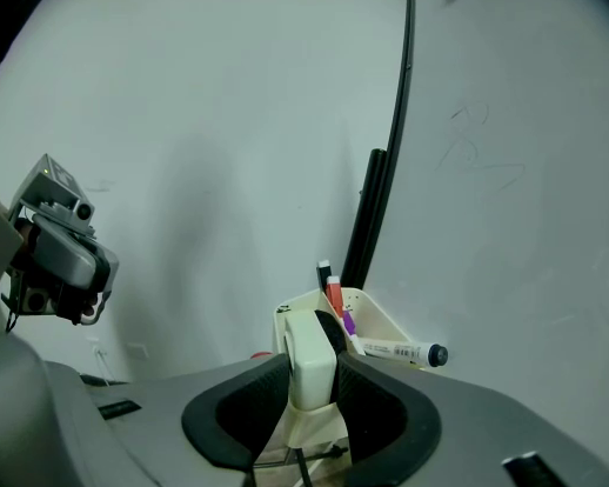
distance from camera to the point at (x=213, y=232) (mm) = 573
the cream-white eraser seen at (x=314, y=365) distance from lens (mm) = 91
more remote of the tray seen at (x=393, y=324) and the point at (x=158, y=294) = point at (x=158, y=294)
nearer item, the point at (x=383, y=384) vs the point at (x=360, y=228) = point at (x=383, y=384)
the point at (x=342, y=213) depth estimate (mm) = 685
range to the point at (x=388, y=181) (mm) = 177
